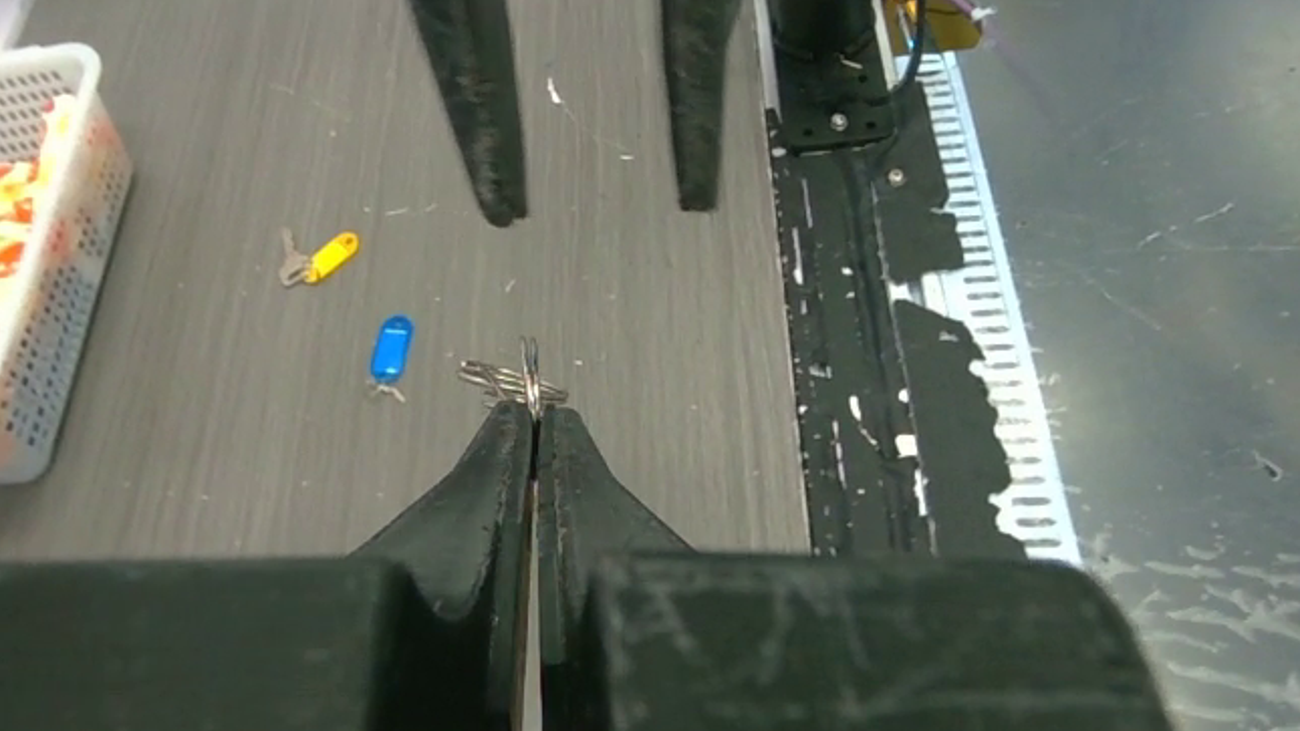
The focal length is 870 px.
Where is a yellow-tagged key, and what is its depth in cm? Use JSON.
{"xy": [327, 256], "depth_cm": 62.8}
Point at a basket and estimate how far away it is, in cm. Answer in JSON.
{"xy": [73, 200], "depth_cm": 61.8}
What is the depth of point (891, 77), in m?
0.582
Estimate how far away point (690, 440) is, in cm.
50.5
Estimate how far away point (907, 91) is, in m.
0.572
